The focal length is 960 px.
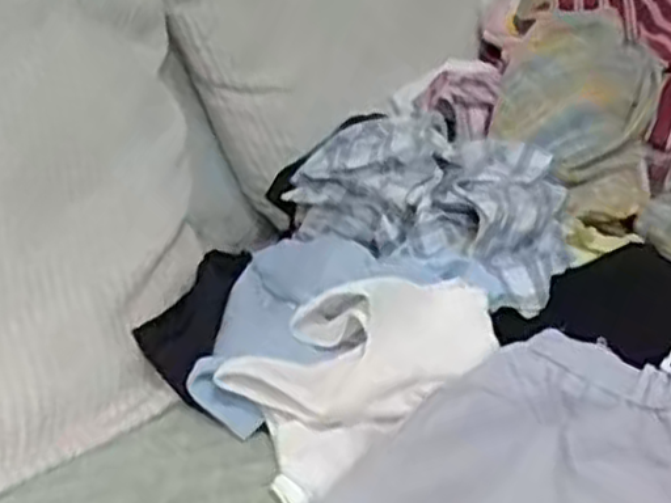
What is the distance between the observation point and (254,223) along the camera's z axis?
125.7 cm

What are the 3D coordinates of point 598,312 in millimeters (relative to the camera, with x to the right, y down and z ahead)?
(260, 60, 944)

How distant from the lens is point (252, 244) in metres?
1.256

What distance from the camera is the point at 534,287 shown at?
38.18 inches

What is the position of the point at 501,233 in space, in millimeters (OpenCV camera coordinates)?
(165, -18, 949)

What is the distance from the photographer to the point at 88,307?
875mm

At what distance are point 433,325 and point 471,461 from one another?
0.165 m

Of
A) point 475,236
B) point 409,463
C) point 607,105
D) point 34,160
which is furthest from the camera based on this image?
point 607,105

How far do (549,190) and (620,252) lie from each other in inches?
3.80

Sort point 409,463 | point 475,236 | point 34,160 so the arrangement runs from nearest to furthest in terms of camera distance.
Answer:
point 409,463 < point 34,160 < point 475,236

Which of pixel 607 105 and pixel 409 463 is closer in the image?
pixel 409 463

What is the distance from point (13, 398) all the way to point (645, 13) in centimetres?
102.5

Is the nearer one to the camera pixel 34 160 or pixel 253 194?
pixel 34 160

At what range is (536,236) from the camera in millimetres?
978

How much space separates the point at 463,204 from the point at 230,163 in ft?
1.223

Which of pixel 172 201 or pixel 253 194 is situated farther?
pixel 253 194

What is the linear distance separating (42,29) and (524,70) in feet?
1.901

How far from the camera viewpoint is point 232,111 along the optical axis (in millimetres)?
1182

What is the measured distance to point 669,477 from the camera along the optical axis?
2.217 feet

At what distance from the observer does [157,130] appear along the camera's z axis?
1.014 metres

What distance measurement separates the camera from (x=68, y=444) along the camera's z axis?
0.827 metres

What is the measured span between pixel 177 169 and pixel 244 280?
0.477 feet

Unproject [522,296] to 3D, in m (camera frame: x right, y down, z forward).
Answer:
(0.187, 0.045, 0.957)
